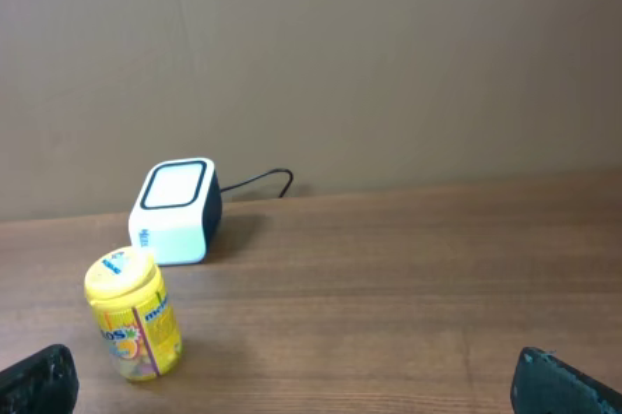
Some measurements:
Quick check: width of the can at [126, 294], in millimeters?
The can at [126, 294] is roughly 53 millimeters across.

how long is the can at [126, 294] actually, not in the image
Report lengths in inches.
The object referred to as the can at [126, 294] is roughly 4 inches long.

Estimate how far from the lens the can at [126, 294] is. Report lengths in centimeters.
Looking through the camera, the can at [126, 294] is about 33 centimeters away.

